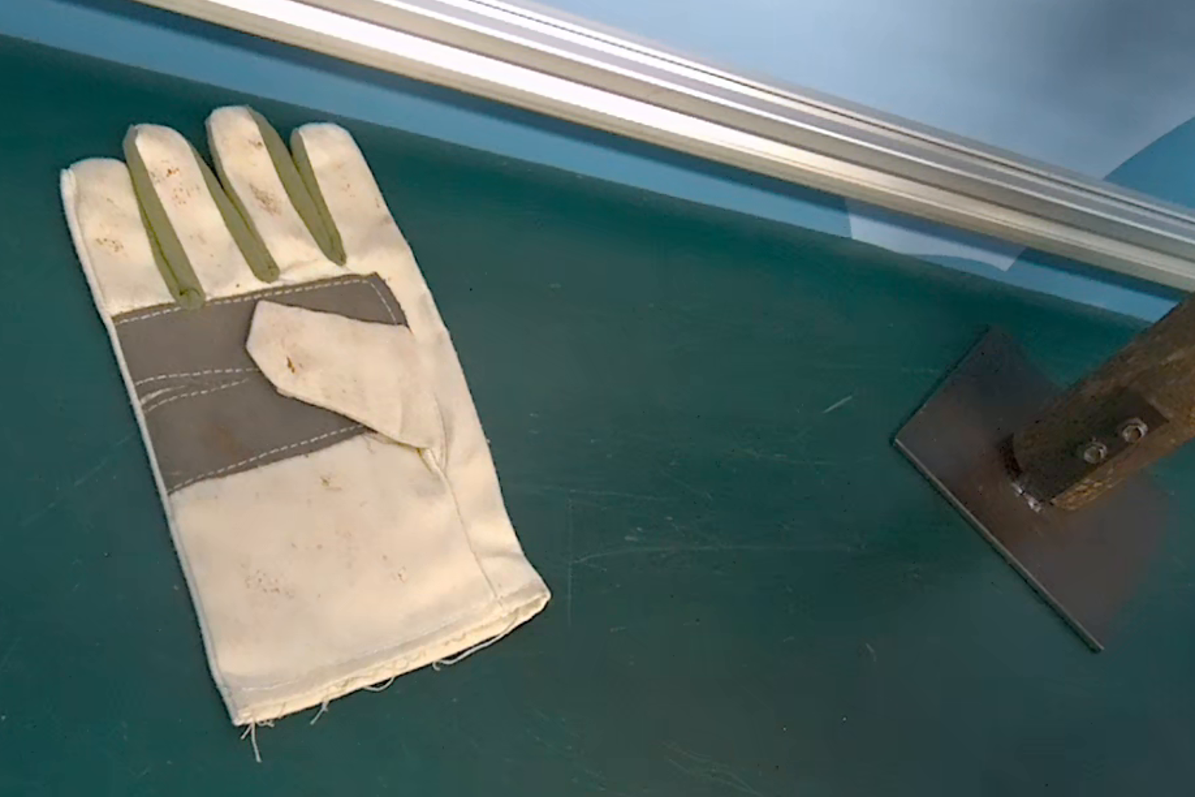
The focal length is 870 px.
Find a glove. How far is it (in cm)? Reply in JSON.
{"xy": [293, 375], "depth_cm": 34.6}
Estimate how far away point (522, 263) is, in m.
0.418
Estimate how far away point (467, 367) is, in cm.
37.9
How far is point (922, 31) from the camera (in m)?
0.420
